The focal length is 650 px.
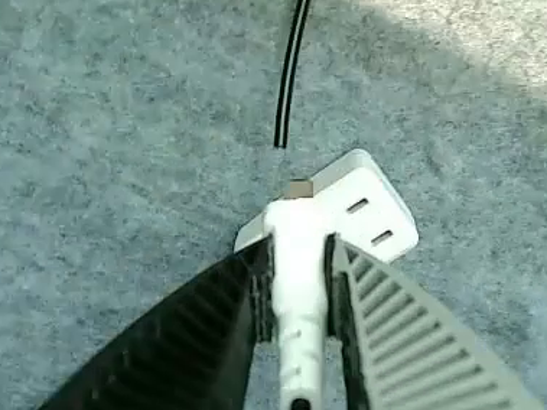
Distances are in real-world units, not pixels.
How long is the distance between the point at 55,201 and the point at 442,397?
148 millimetres

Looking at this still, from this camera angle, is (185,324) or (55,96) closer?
(185,324)

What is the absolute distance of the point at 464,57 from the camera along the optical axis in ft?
0.624

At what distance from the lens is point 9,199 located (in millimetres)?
203

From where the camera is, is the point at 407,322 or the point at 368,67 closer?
the point at 407,322

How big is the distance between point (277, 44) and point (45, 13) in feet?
0.215

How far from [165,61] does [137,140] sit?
0.083ft

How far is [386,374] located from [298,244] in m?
0.043

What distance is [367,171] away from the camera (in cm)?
18.0

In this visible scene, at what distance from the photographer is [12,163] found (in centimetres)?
19.9

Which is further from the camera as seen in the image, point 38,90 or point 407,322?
point 38,90

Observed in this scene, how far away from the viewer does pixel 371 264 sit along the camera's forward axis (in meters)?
0.124

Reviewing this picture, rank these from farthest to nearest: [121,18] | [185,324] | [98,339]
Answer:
[98,339] → [121,18] → [185,324]

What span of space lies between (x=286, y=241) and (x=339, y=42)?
8.0 centimetres

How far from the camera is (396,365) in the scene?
0.096 meters

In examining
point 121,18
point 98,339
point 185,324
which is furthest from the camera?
point 98,339

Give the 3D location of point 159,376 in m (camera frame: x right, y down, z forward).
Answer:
(-0.016, 0.024, 0.094)

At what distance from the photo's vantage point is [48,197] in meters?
0.203

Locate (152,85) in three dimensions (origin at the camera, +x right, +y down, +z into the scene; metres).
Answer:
(-0.035, -0.035, 0.192)

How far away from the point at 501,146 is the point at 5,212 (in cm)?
15.4

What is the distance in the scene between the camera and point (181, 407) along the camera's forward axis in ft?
0.291

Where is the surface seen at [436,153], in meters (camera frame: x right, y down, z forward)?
(0.051, -0.016, 0.200)

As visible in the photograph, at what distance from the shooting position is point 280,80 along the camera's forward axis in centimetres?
19.2
